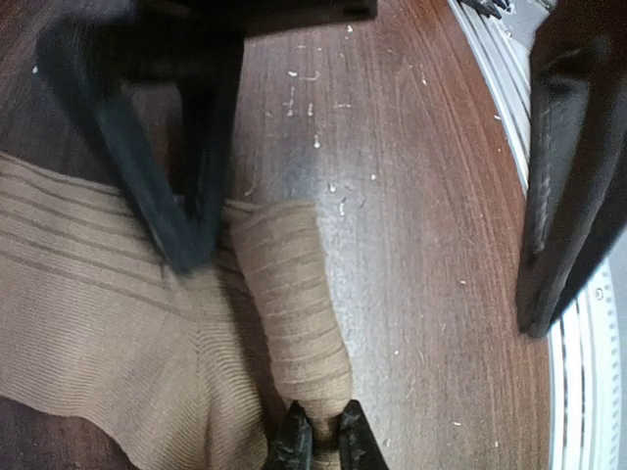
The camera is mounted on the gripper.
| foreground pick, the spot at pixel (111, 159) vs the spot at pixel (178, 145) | The spot at pixel (111, 159) |
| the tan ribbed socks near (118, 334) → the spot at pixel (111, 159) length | 2.0 inches |
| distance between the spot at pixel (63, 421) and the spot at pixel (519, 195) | 9.9 inches |
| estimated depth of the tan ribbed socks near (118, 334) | 3.2 inches |
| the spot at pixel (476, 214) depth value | 6.3 inches |
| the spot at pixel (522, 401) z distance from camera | 5.5 inches |
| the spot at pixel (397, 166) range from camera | 5.7 inches |
